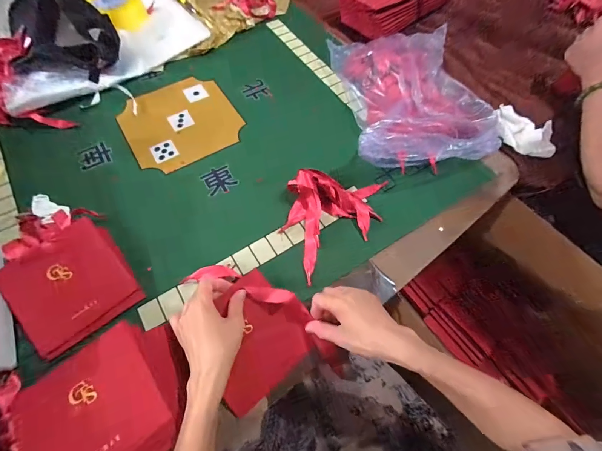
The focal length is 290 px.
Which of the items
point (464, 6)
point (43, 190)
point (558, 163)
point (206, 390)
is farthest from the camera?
point (464, 6)

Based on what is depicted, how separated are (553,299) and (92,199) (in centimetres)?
94.7

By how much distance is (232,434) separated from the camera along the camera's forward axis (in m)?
0.455

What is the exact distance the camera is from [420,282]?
2.279 feet

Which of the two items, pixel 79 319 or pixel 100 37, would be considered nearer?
pixel 79 319

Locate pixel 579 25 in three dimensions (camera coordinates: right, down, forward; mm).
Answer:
(752, -540, 782)

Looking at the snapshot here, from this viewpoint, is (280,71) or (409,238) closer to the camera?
(409,238)

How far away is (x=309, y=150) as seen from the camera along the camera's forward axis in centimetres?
60.4

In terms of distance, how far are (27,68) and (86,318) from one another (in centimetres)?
51.2

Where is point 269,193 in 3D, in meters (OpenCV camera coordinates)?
(-0.068, -0.070, 0.632)

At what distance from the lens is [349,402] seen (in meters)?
0.495

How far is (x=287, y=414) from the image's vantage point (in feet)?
1.631

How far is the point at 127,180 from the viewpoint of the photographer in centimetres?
51.7

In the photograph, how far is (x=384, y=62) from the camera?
0.606 meters

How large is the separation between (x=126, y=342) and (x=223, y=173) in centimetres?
30.4

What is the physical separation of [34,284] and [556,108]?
0.985 m

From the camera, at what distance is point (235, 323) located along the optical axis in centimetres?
34.7

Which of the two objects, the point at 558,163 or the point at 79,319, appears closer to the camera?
the point at 79,319

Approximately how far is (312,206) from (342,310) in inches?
7.39

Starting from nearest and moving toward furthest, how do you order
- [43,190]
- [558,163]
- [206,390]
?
[206,390] < [43,190] < [558,163]

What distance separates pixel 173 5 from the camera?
71.6 centimetres

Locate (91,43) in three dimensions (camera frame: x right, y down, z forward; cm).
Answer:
(-42.1, -36.6, 58.1)

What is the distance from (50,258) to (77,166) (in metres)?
0.191
